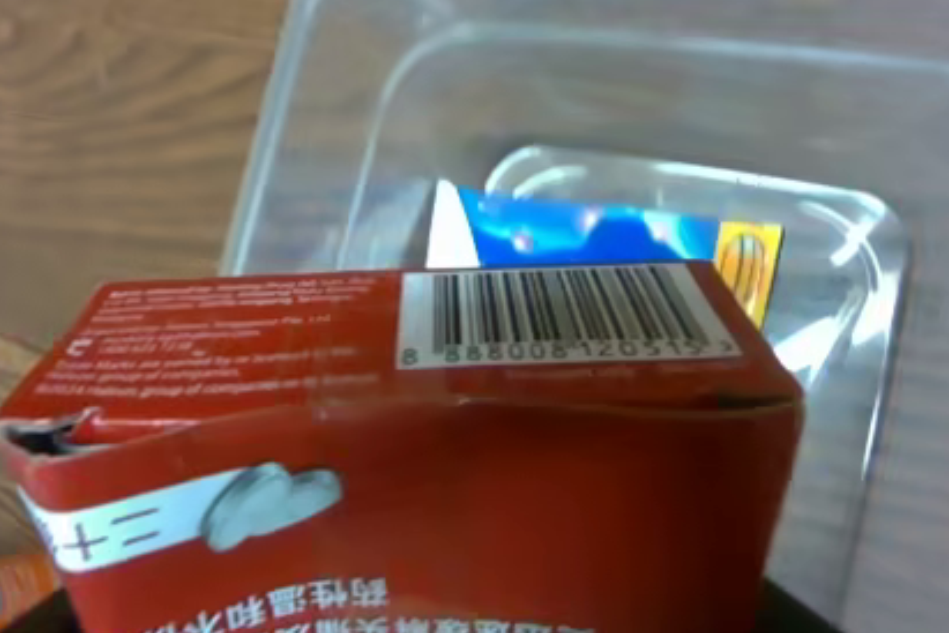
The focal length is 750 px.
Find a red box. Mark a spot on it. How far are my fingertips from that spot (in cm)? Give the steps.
Where the fingertips would meet: pixel (414, 577), depth ≈ 9.5 cm
Red box: pixel (405, 488), depth ≈ 6.3 cm
Forward = object depth - fingertip depth = 6.3 - 9.5 = -3.2 cm
Right of the fingertips ≈ -0.1 cm
Down from the fingertips ≈ -1.9 cm
Distance = √(forward² + right² + down²) = √((-3.2)² + (-0.1)² + (-1.9)²) = 3.7 cm
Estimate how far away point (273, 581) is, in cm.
6.6
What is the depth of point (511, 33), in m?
0.15
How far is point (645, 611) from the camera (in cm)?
6.6
